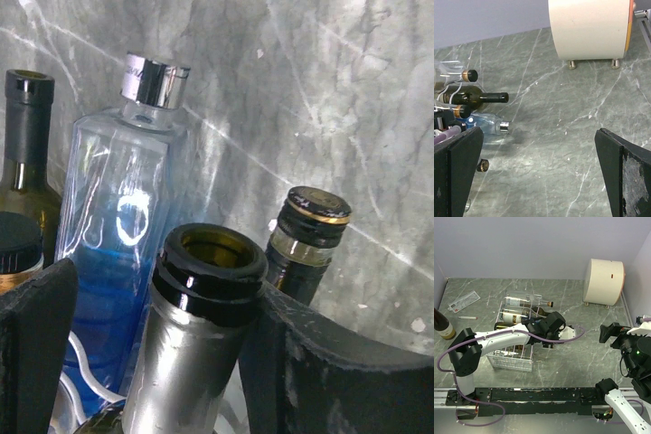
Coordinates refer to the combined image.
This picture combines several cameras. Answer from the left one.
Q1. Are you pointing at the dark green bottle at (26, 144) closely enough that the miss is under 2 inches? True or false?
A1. false

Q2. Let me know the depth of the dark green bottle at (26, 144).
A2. 10.0 inches

